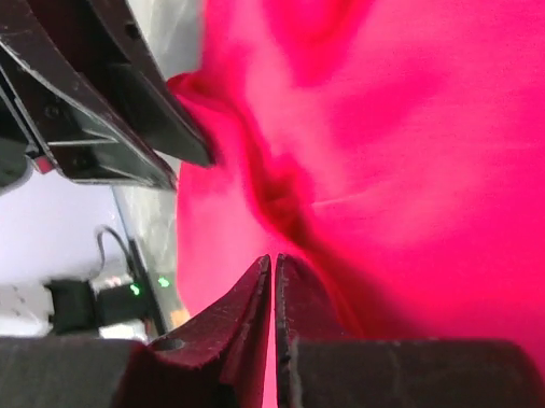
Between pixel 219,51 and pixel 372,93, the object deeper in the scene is pixel 219,51.
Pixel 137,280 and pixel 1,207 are 13.3 inches apart.
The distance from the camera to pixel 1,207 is 30.3 inches.
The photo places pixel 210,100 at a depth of 8.6 inches.
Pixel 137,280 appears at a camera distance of 24.6 inches.
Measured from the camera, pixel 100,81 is 9.2 inches away.
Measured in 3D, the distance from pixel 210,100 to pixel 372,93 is 4.6 inches.
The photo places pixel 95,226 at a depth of 35.3 inches.
